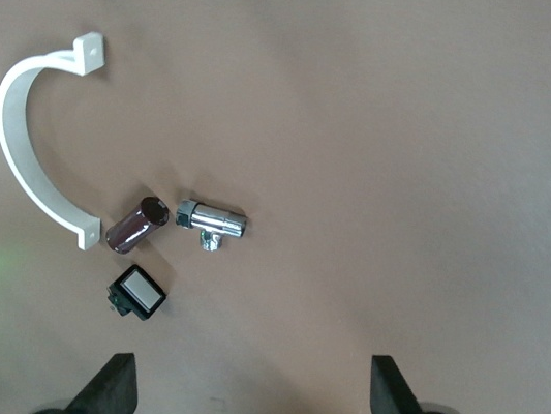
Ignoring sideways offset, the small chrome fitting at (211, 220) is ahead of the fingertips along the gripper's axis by 17.7 cm.
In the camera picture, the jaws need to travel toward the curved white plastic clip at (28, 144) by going up.
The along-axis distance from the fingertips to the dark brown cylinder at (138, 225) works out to 19.1 cm.
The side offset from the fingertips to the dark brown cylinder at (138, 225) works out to 11.3 cm left.
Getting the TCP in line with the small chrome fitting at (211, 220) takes 4.6 cm left and 5.1 cm up.
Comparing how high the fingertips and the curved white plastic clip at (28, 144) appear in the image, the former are lower.
